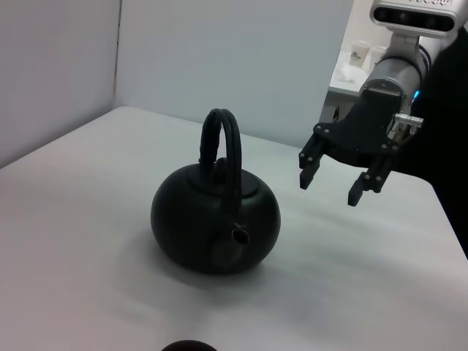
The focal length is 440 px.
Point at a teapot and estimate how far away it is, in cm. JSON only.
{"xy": [216, 219], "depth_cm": 40.5}
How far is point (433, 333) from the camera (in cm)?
43.4
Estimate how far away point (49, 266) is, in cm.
42.0
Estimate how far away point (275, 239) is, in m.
0.46
